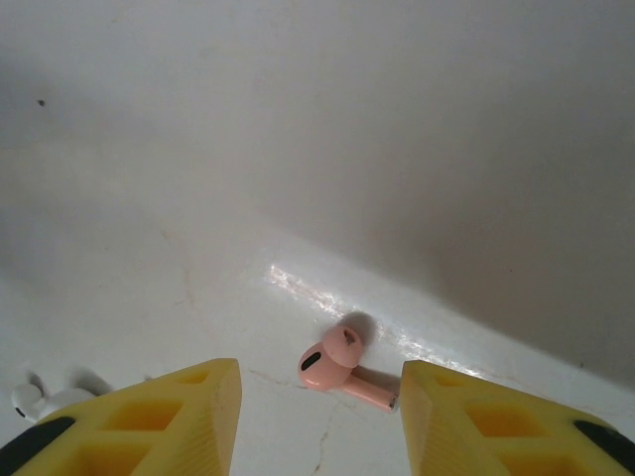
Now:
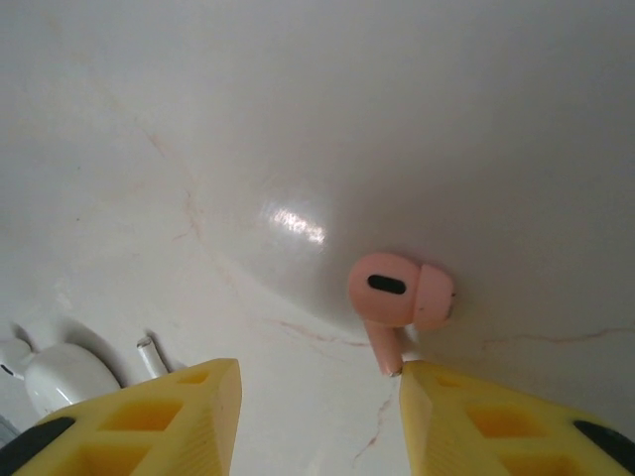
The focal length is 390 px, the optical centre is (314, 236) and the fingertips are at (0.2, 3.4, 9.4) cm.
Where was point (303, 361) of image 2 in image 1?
[265, 401]
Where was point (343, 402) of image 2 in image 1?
[295, 434]
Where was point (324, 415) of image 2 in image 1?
[281, 446]
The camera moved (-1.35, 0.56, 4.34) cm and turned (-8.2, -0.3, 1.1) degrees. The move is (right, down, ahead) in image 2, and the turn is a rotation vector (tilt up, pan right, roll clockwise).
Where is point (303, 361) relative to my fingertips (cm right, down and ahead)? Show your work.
In image 1: (265, 401)
Lens distortion: small
Corrected for the turn = (265, 401) rotated by (8.2, 0.3, -1.1) degrees = (272, 339)
Shift in x = 272 − 303 = -31 px
Pixels from centre = 272 − 314 = -42 px
Depth = (focal length × move right − pixels from centre × move ahead) / shift = (390 × (-1.35) − (-42) × 4.34) / (-31) = (-526.5 − (-182.28)) / (-31) = -344.22 / (-31) = 11.1 cm
Right of the camera = (x − centre x) × depth / focal length = (303 − 314) × 11.1 / 390 = -0.3 cm
Down from the camera = (y − centre y) × depth / focal length = (361 − 236) × 11.1 / 390 = 3.6 cm
From the fingertips = (right, down, depth) − fingertips = (-0.3, 3.6, 11.1) − (0.2, 3.4, 9.4) = (-0.5, 0.2, 1.7) cm
Would closing now pinch that exact spot? maybe
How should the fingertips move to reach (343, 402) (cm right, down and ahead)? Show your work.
In image 1: (295, 434)
Lens distortion: small
Corrected for the turn = (295, 434) rotated by (8.2, 0.3, -1.1) degrees = (301, 368)
Shift in x = 301 − 343 = -42 px
Pixels from centre = 301 − 314 = -13 px
Depth = (focal length × move right − pixels from centre × move ahead) / shift = (390 × (-1.35) − (-13) × 4.34) / (-42) = (-526.5 − (-56.42)) / (-42) = -470.08 / (-42) = 11.2 cm
Right of the camera = (x − centre x) × depth / focal length = (343 − 314) × 11.2 / 390 = 0.8 cm
Down from the camera = (y − centre y) × depth / focal length = (402 − 236) × 11.2 / 390 = 4.8 cm
From the fingertips = (right, down, depth) − fingertips = (0.8, 4.8, 11.2) − (0.2, 3.4, 9.4) = (0.6, 1.4, 1.8) cm
Would closing now pinch that exact spot? no
